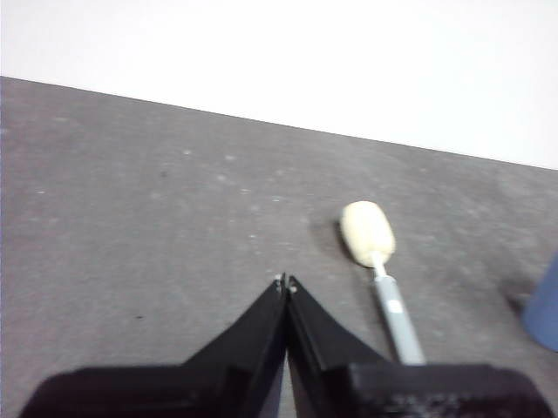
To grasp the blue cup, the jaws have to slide right.
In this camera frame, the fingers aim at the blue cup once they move down.
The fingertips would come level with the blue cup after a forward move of 242 millimetres.
